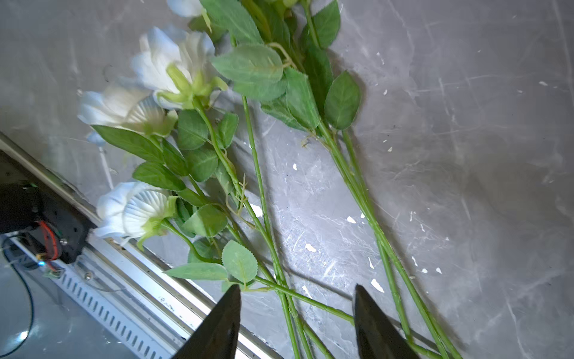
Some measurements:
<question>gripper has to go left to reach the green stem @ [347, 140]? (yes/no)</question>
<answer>No.</answer>
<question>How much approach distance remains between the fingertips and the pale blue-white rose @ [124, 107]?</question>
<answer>13.8 cm.</answer>
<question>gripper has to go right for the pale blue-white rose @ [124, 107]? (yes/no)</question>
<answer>No.</answer>
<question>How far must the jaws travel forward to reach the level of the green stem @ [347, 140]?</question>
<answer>13.7 cm.</answer>
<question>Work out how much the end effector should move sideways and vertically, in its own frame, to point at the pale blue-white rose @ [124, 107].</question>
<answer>16.4 cm to the left; 6.0 cm up.</answer>
